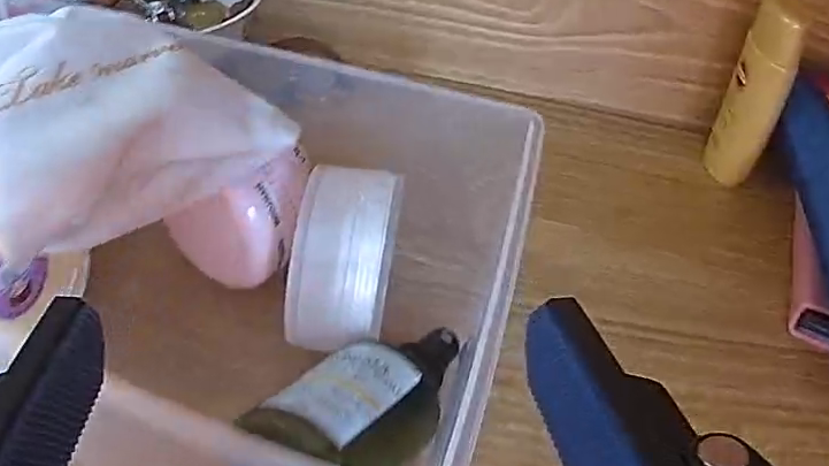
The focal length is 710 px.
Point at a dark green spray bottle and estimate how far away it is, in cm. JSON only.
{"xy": [357, 396], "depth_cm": 18.4}
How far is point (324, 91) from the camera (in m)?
0.27
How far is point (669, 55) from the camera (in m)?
0.35
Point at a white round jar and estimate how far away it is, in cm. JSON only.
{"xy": [339, 258], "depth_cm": 21.3}
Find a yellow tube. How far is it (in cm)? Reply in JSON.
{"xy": [759, 85], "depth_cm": 29.3}
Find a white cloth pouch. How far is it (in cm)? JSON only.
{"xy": [104, 125], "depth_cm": 19.1}
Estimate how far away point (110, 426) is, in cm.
16.5
